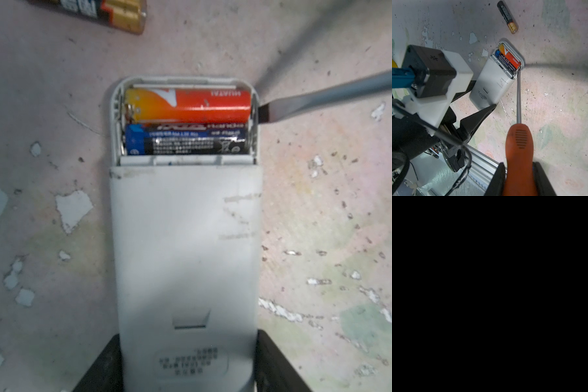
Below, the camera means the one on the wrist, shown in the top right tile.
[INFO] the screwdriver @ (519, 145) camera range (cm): 8.0
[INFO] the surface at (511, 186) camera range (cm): 6.5
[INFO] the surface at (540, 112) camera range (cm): 18.0
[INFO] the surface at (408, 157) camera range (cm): 14.8
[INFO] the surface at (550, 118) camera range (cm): 17.1
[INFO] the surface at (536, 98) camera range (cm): 17.9
